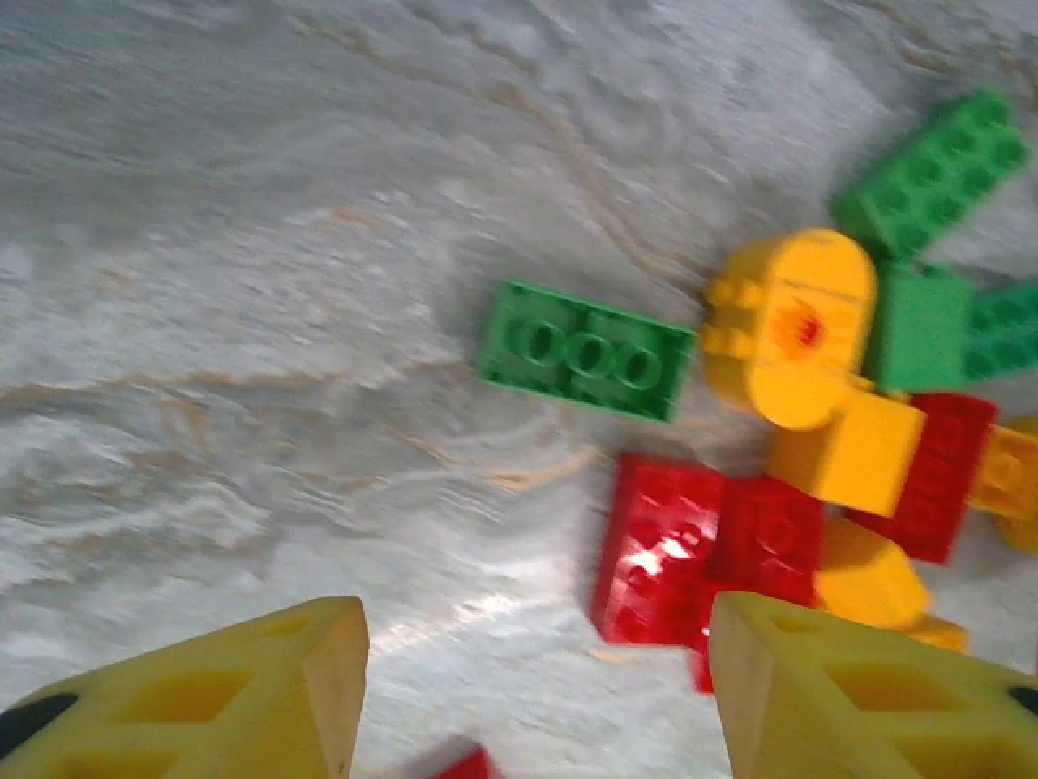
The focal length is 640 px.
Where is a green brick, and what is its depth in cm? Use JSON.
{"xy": [586, 349], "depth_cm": 19.9}
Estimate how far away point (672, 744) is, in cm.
25.1
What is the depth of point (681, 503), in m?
0.213
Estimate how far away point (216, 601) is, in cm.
20.3
